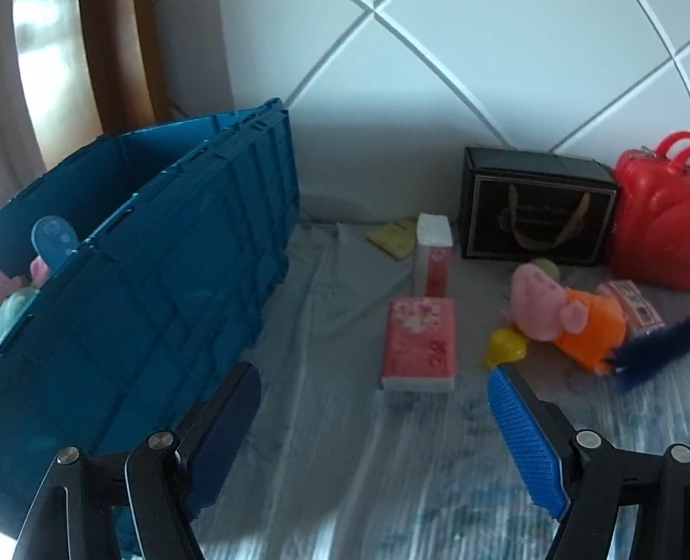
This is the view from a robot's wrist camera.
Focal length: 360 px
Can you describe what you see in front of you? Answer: I see a cloth-covered surface against a white tiled wall, with a big blue crate standing on the left. To the right are red and white packets, a plush toy in pink and orange, a black box and a shiny red case. My two gripper fingers, with blue pads, show at the bottom.
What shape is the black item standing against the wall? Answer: A rectangular box
Of the two, the black gift box at pixel (535,217) and the point at pixel (507,347), which one is farther back? Answer: black gift box
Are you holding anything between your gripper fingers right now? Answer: No, there is nothing gripped between my fingers.
